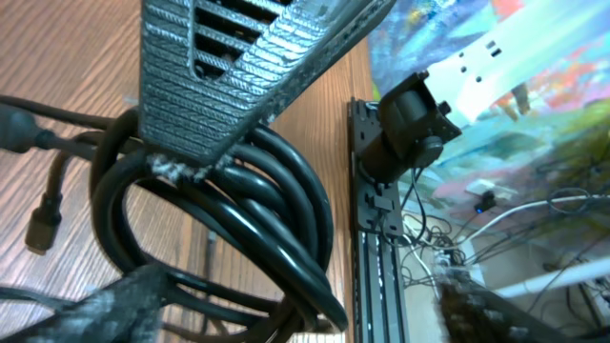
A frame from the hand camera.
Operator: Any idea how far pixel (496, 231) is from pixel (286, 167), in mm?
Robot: 1737 millimetres
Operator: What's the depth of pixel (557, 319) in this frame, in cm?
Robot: 144.0 centimetres
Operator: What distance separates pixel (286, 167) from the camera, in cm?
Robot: 8.1 centimetres
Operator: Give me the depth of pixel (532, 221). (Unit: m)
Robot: 1.397 metres
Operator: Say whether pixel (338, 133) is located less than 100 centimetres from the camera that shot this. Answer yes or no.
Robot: yes
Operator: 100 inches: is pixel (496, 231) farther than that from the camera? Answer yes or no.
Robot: no
